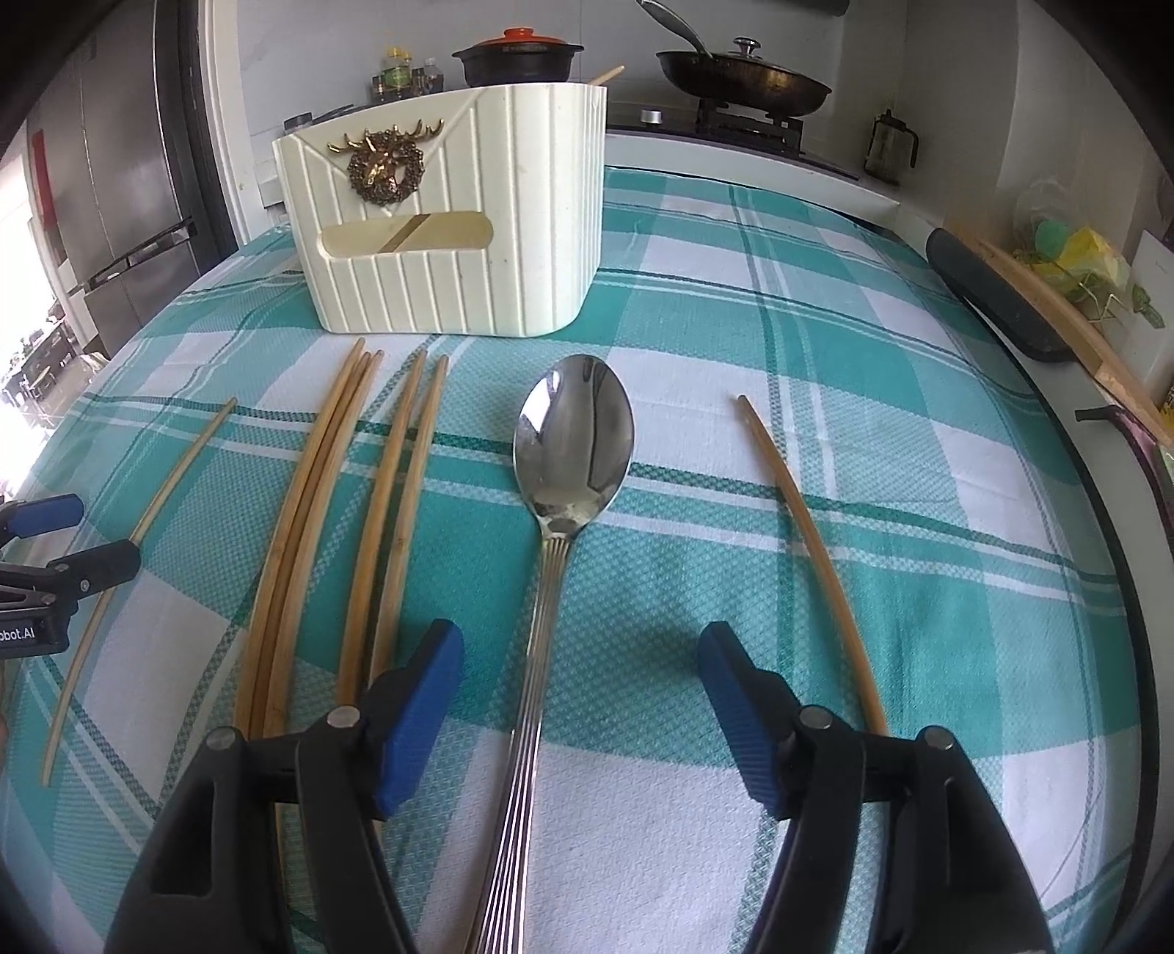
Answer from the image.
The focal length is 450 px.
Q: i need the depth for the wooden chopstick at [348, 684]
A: The range from the camera to the wooden chopstick at [348, 684] is 10.7 cm.
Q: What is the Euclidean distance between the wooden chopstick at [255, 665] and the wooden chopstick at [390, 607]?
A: Taking depth into account, the wooden chopstick at [255, 665] and the wooden chopstick at [390, 607] are 5.1 cm apart.
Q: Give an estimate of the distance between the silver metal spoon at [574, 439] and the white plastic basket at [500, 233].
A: The segment joining the silver metal spoon at [574, 439] and the white plastic basket at [500, 233] has a length of 10.0 cm.
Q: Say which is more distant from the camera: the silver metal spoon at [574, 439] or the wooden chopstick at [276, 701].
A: Given the silver metal spoon at [574, 439] and the wooden chopstick at [276, 701], the farther one from the lens is the silver metal spoon.
